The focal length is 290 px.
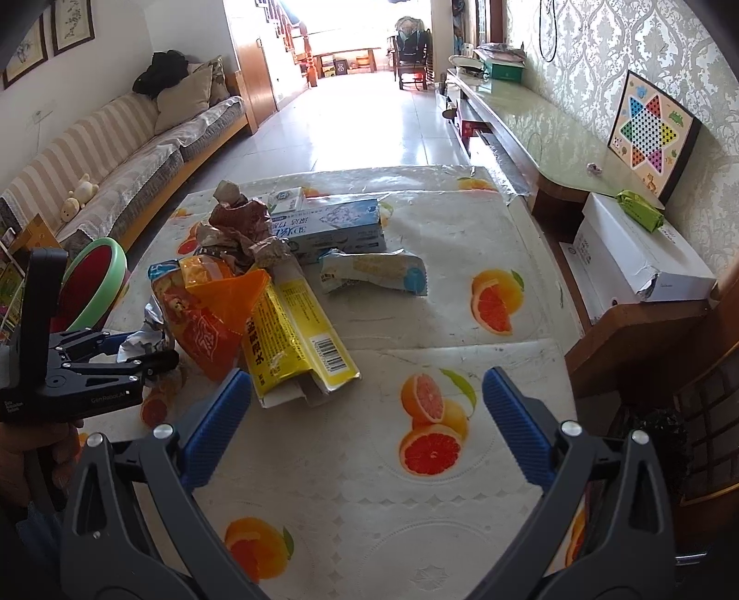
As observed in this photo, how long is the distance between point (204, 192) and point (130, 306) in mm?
255

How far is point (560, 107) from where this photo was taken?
817mm

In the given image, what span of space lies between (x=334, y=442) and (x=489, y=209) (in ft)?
0.978

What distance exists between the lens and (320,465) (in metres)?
0.164

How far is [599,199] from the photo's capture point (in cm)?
38.9

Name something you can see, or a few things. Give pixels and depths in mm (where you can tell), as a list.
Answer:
- sofa (116,153)
- table (416,508): 140 mm
- yellow carton (296,342): 177 mm
- pale wrapper (374,273): 239 mm
- white box (633,254)
- blue-white box (333,226): 259 mm

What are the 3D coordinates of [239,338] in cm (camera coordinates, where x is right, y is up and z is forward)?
(-8.2, -3.1, 16.8)

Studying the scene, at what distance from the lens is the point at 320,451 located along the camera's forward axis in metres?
0.171

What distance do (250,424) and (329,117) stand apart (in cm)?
229.8

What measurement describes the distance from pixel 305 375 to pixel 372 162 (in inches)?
53.25

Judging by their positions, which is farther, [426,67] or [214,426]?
[426,67]

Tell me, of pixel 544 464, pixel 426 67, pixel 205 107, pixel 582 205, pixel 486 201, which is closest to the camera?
pixel 544 464

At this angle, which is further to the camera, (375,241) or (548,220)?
(548,220)

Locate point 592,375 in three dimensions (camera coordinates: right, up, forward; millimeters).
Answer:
(416, -160, 386)

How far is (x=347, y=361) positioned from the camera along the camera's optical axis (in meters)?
0.204

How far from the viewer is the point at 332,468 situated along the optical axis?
16.3 centimetres

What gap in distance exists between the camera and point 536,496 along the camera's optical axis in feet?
0.419

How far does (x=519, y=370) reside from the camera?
190 mm
